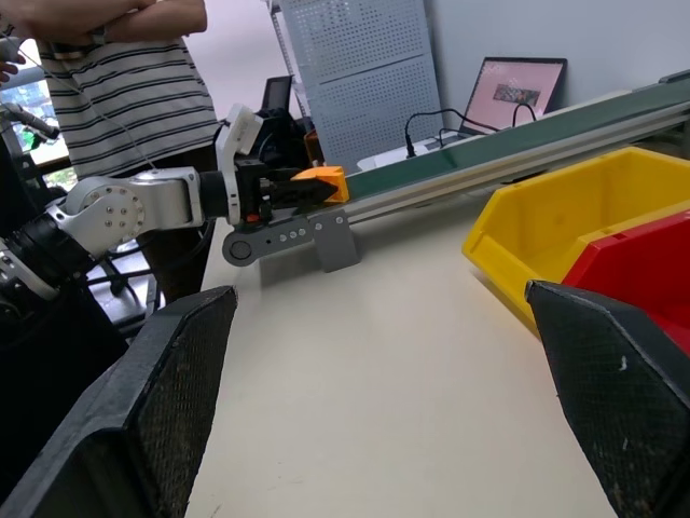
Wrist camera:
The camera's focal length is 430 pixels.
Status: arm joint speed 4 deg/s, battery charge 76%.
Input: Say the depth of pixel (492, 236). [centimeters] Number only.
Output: 37.5
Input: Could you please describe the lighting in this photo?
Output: Bright indoor lighting
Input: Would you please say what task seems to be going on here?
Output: A robot arm seems to be handling a small orange object beside a conveyor.
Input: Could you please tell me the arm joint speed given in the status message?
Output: 4 deg/s
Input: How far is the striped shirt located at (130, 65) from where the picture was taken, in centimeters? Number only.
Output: 90.3
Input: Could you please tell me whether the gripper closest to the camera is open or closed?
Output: The gripper closest to the camera is open.
